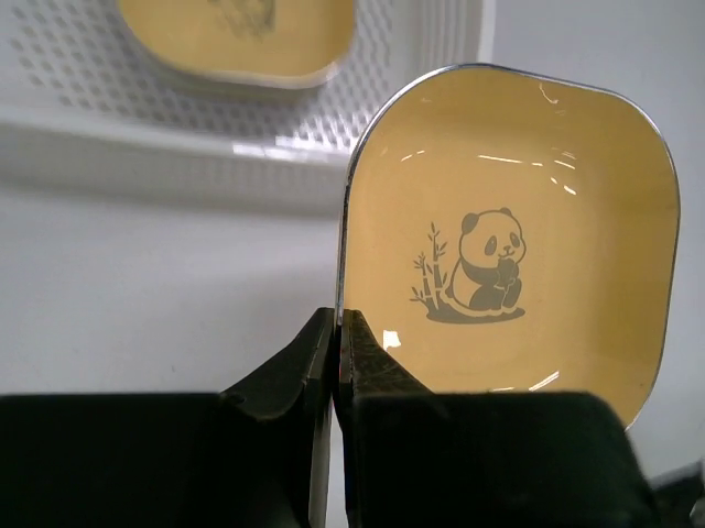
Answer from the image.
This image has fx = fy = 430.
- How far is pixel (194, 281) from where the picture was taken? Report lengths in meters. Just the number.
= 0.323
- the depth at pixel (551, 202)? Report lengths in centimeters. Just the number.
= 17.3
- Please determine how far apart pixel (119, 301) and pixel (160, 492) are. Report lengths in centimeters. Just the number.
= 32.0
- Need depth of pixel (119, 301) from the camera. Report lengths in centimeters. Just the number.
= 30.9
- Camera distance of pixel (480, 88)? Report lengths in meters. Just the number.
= 0.148
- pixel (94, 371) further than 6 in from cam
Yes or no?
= Yes
